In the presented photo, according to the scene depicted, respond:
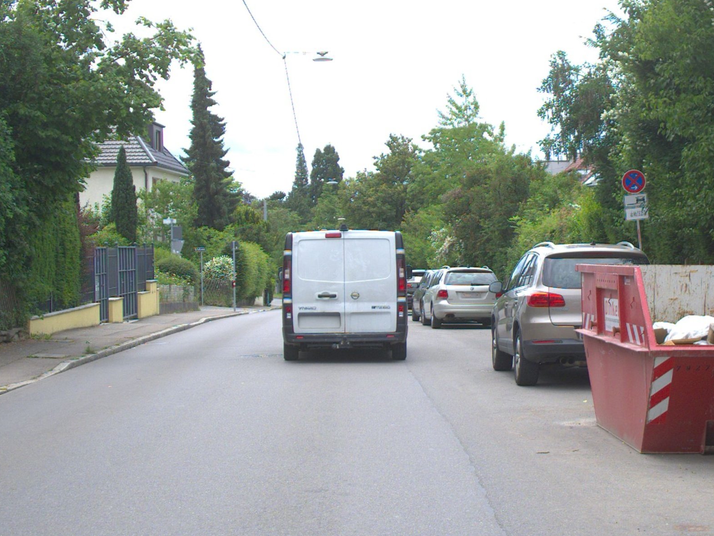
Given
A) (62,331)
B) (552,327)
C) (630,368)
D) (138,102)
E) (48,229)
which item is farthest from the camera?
(62,331)

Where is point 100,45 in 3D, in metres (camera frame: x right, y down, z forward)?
(-4.67, -4.02, 28.24)

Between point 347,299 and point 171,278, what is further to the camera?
point 171,278

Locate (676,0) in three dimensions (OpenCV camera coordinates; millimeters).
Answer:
(4795, -3980, 23232)

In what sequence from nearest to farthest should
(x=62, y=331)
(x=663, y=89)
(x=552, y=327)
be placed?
(x=552, y=327) < (x=663, y=89) < (x=62, y=331)

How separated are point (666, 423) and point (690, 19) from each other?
36.6 ft

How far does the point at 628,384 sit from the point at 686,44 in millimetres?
10230

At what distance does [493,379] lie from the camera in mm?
19587

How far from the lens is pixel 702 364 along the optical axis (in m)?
11.0

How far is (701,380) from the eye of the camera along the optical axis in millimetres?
11090

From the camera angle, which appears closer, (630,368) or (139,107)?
(630,368)

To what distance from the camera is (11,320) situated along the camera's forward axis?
87.1 feet

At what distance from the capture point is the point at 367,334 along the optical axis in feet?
72.1

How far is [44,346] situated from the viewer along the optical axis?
27282 millimetres

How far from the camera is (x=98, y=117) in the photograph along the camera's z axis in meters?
27.7

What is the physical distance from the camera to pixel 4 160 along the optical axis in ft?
82.1

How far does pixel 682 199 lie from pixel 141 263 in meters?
21.8

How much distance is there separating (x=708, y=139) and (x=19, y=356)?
11.1 metres

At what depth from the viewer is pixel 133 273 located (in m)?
42.7

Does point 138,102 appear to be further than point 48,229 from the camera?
No

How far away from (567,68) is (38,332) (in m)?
11.8

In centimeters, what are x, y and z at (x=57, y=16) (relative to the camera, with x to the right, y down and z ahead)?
(-517, -431, 2684)

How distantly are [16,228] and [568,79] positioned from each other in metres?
12.0
